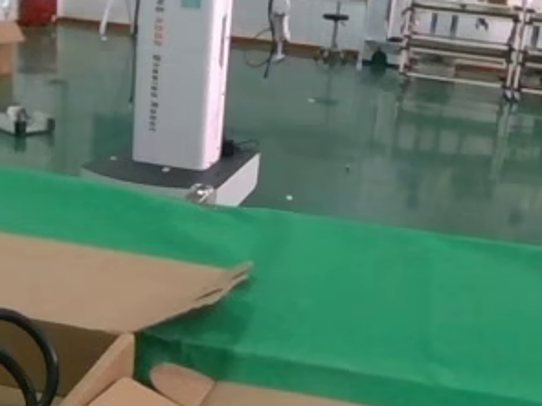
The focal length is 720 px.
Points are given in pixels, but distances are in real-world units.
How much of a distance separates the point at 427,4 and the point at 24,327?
19.651 feet

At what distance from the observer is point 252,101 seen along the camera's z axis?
4905mm

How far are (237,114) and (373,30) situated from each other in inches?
98.06

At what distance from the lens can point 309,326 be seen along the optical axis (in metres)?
0.562

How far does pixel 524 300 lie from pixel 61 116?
13.350 ft

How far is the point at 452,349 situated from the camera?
54.5 cm

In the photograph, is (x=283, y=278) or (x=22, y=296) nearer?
(x=22, y=296)

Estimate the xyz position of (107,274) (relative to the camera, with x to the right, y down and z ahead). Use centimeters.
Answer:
(-13.4, 5.9, 59.6)

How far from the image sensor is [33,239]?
0.678 m

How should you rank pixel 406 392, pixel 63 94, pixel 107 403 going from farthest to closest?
pixel 63 94, pixel 406 392, pixel 107 403

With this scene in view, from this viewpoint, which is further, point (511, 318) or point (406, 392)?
point (511, 318)

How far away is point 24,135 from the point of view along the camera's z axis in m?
3.933

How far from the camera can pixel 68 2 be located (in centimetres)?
716.2

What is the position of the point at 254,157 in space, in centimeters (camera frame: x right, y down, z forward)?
(-6.5, -18.4, 288.5)

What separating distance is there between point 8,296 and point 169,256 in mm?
205

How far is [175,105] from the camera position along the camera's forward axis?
8.428 feet

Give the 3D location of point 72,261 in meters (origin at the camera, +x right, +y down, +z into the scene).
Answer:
(-0.171, 0.051, 0.627)

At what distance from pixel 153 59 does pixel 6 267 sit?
2.042 meters

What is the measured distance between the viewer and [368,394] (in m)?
0.478

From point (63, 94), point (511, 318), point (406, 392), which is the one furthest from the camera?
point (63, 94)

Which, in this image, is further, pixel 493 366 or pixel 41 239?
pixel 41 239

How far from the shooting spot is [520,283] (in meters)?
0.669

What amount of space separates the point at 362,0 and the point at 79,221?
6203 millimetres
